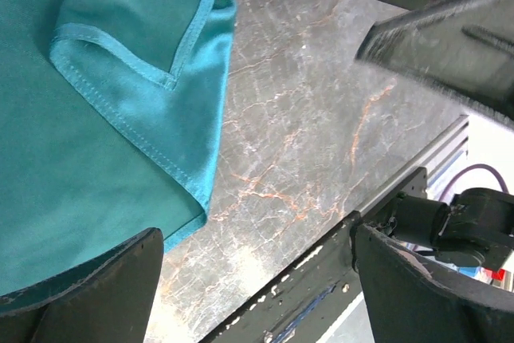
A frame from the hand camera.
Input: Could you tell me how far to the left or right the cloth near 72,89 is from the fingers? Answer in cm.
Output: 10.2 centimetres left, more or less.
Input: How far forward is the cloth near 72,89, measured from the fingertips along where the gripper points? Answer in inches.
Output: 3.3 inches along the approach axis.
